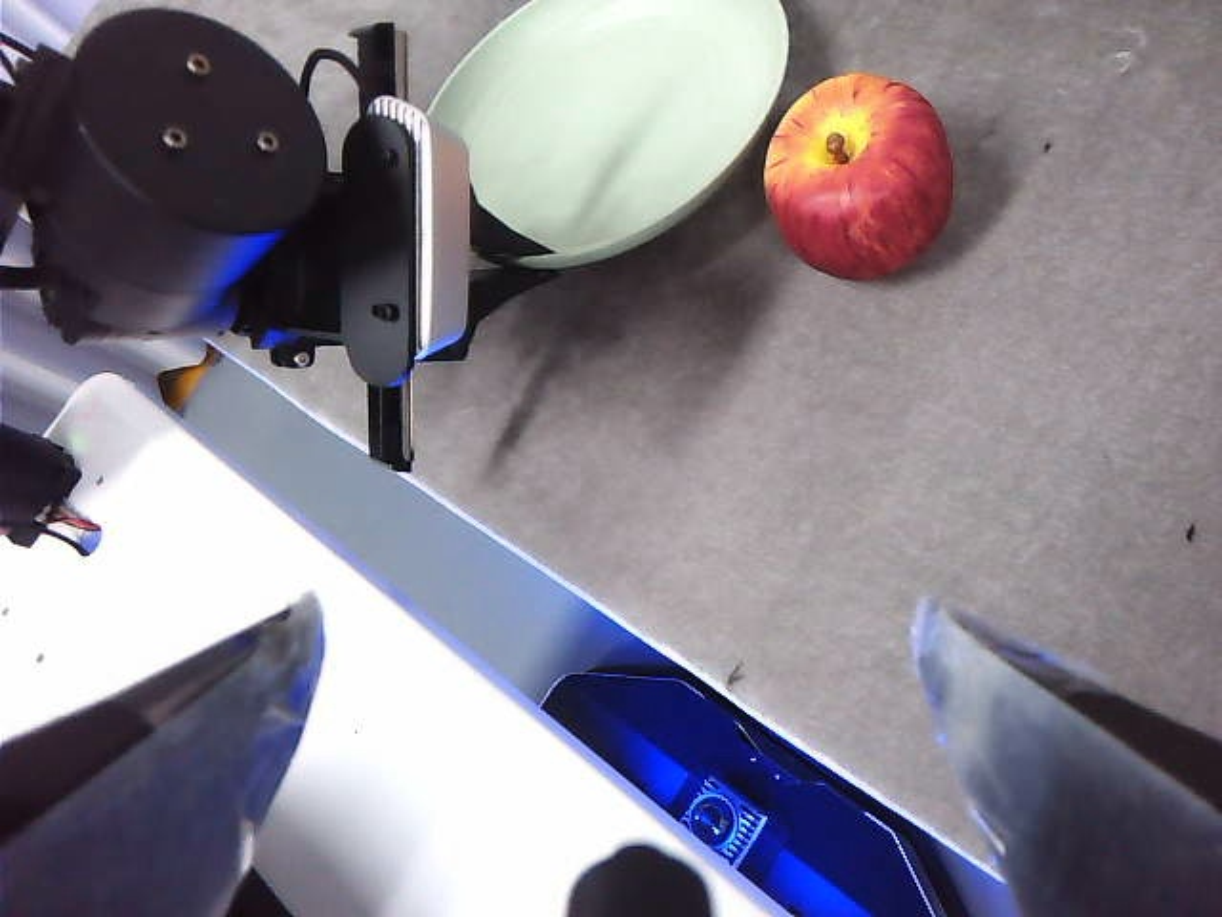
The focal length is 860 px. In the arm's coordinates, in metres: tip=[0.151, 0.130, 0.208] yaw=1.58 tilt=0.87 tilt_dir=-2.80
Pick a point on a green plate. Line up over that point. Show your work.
Green plate: pixel (600, 113)
Where the gripper would land: (827, 755)
Error right in the picture: about -0.088 m
Error up in the picture: about 0.328 m
Picture right, in the arm's axes = (cos(yaw), sin(yaw)) = (cos(1.58), sin(1.58)) = (-0.009, 1.000)
Picture up, in the arm's axes = (-sin(yaw), cos(yaw)) = (-1.000, -0.009)
Move = error right * picture right + error up * picture up = -0.088 * (-0.009, 1.000) + 0.328 * (-1.000, -0.009) = (-0.327, -0.091) m
Target = tip + move = (0.151, 0.130) + (-0.327, -0.091) = (-0.176, 0.039) m
Distance to move = sqrt((-0.327)^2 + (-0.091)^2) = 0.339 m
Lined up before moving (within 0.02 m)? 0.339 >= 0.02, so no
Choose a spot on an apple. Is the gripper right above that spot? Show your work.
Apple: pixel (860, 172)
Where the gripper would land: (827, 755)
Error right in the picture: about 0.041 m
Error up in the picture: about 0.193 m
Picture right, in the arm's axes = (cos(yaw), sin(yaw)) = (cos(1.58), sin(1.58)) = (-0.009, 1.000)
Picture up, in the arm's axes = (-sin(yaw), cos(yaw)) = (-1.000, -0.009)
Move = error right * picture right + error up * picture up = 0.041 * (-0.009, 1.000) + 0.193 * (-1.000, -0.009) = (-0.193, 0.039) m
Target = tip + move = (0.151, 0.130) + (-0.193, 0.039) = (-0.042, 0.169) m
Distance to move = sqrt((-0.193)^2 + 0.039^2) = 0.197 m
Lined up (within 0.02 m)? 0.197 >= 0.02, so no
